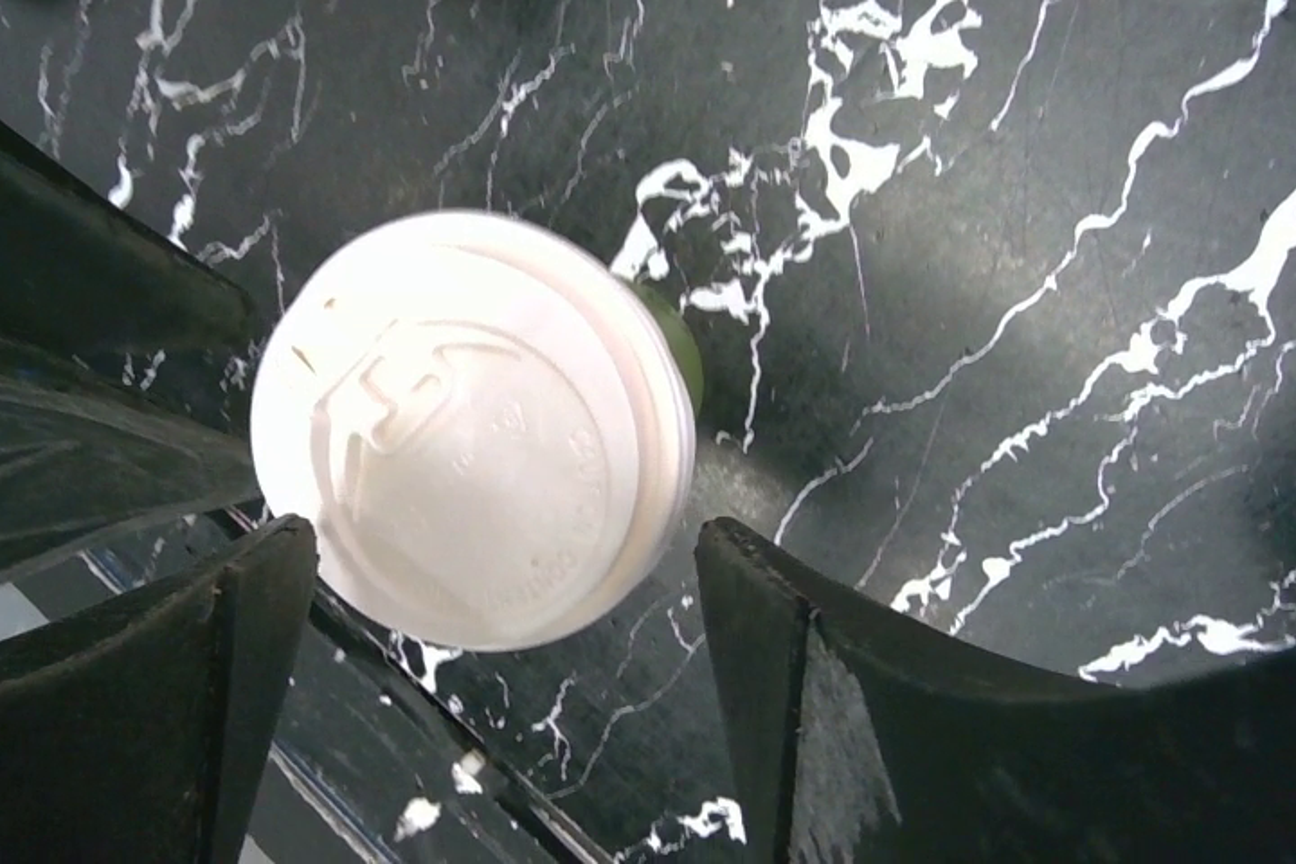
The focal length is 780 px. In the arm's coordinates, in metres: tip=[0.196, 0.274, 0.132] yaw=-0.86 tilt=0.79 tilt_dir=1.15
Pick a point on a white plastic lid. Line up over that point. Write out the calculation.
White plastic lid: pixel (474, 418)
Spot straight below the gripper: (500, 532)
Offset right in the picture ≈ -0.005 m
Offset up in the picture ≈ 0.022 m
Picture right, in the arm's axes = (cos(yaw), sin(yaw)) = (cos(-0.86), sin(-0.86)) = (0.652, -0.758)
Picture up, in the arm's axes = (-sin(yaw), cos(yaw)) = (0.758, 0.652)
Move = offset right * picture right + offset up * picture up = -0.005 * (0.652, -0.758) + 0.022 * (0.758, 0.652) = (0.013, 0.018) m
Goal = tip + move = (0.196, 0.274) + (0.013, 0.018) = (0.209, 0.292) m
Length of the move = sqrt(0.013^2 + 0.018^2) = 0.022 m
Lined up to begin with (within 0.02 m)? 0.022 >= 0.02, so no
